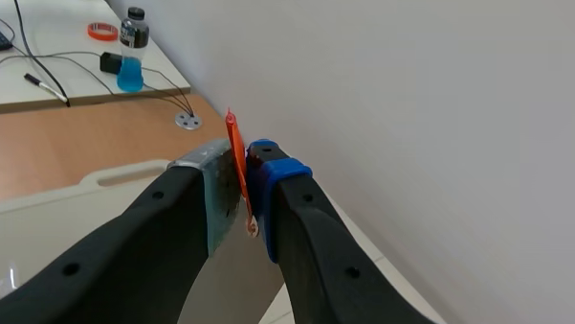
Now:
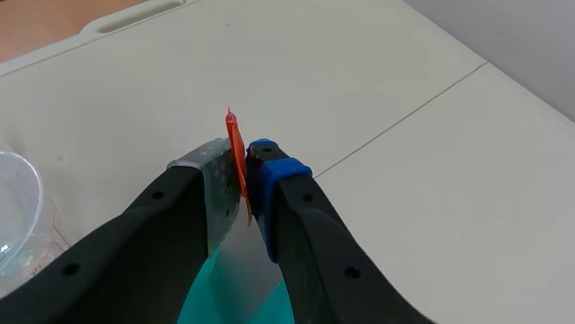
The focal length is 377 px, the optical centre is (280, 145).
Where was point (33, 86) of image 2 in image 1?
[41, 224]
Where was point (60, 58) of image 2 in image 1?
[67, 203]
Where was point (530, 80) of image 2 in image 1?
[418, 267]
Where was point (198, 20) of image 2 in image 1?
hidden
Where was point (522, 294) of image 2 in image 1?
out of view
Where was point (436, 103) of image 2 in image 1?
hidden
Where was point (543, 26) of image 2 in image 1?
[426, 230]
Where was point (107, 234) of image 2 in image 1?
on the gripper
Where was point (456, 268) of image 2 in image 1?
out of view
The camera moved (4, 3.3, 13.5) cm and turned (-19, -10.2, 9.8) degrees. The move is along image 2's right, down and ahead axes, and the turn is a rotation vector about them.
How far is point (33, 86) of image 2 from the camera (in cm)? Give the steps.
In image 1: (41, 224)
Lens distortion: small
With the camera's turn undone = (41, 224) rotated by (19, 10.2, -9.8) degrees = (136, 126)
Shift in x = 136 - 33 = 103 px
Pixels from centre = 136 - 280 = -144 px
Depth = (focal length * move right - pixels from centre * move ahead) / shift = (377 * 4 - (-144) * 13.5) / 103 = (1508 - (-1944)) / 103 = 3452 / 103 = 33.5 cm
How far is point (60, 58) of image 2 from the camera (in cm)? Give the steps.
In image 1: (67, 203)
Lens distortion: small
With the camera's turn undone = (67, 203) rotated by (19, 10.2, -9.8) degrees = (151, 105)
Shift in x = 151 - 60 = 91 px
Pixels from centre = 151 - 280 = -129 px
Depth = (focal length * move right - pixels from centre * move ahead) / shift = (377 * 4 - (-129) * 13.5) / 91 = (1508 - (-1741.5)) / 91 = 3249.5 / 91 = 35.7 cm
